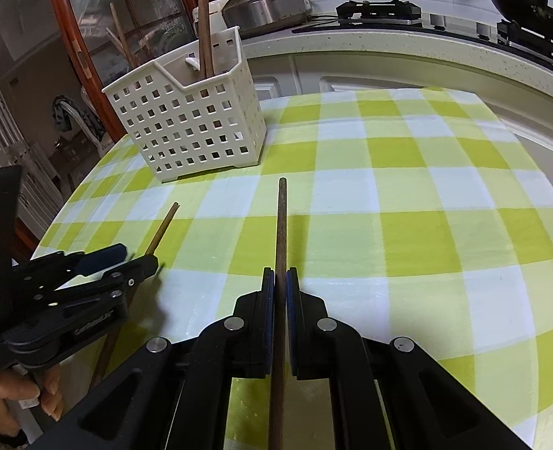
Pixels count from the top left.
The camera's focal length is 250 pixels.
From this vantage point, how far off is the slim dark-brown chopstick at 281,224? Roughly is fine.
Approx. 16 cm
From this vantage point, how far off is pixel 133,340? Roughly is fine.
Approx. 16 cm
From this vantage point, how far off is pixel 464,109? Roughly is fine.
Approx. 26 cm
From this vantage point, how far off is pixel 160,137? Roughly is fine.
Approx. 24 cm
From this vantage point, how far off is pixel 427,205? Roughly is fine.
Approx. 18 cm
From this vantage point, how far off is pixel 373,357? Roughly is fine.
Approx. 7 cm
